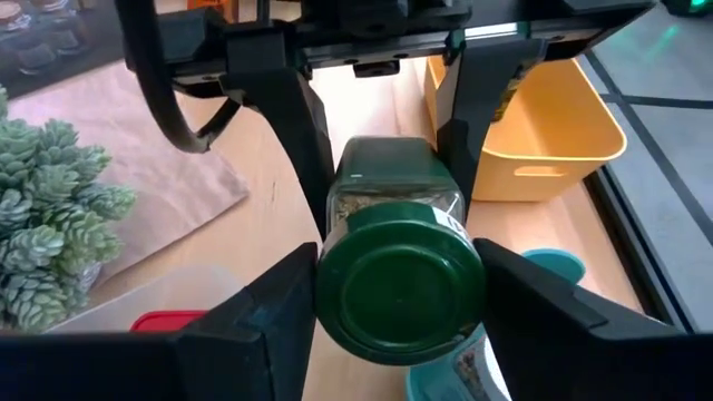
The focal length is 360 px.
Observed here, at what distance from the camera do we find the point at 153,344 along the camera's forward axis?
3.5cm

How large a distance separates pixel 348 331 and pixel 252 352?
1.63 inches

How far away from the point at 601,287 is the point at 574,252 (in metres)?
0.04

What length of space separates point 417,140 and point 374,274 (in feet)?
0.26

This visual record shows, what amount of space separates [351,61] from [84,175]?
0.18 meters

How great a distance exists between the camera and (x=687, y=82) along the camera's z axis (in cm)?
213.3

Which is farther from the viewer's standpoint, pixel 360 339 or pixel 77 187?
pixel 77 187

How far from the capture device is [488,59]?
122mm

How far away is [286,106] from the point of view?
0.433 feet

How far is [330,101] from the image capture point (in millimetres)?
418

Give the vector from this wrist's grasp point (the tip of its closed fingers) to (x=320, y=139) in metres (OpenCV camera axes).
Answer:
(-0.025, -0.042, 0.035)

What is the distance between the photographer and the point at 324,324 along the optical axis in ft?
0.31

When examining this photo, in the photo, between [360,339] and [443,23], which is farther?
[443,23]

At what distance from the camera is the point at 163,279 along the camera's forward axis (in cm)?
20.1

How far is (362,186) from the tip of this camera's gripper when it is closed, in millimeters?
24

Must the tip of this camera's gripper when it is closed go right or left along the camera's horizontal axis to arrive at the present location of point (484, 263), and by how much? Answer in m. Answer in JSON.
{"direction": "right", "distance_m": 0.022}

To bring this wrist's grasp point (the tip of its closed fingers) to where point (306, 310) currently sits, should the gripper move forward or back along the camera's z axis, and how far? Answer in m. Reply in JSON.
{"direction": "back", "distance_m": 0.021}

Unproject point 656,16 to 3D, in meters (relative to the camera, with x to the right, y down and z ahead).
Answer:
(2.205, -1.328, 2.613)

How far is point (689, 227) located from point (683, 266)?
0.23m

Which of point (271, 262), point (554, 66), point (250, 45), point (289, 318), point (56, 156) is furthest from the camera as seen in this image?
point (554, 66)

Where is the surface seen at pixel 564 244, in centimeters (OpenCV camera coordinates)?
(19.4, 4.3, 33.2)

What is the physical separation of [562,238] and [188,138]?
338 mm

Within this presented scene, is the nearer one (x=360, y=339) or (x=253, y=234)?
(x=360, y=339)

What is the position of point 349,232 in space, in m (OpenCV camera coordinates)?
(-0.002, 0.009, 0.090)

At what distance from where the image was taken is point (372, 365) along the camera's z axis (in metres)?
0.26

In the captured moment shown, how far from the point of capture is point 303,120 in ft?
0.45

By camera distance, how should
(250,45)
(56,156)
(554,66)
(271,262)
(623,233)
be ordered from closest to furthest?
1. (250,45)
2. (56,156)
3. (271,262)
4. (623,233)
5. (554,66)
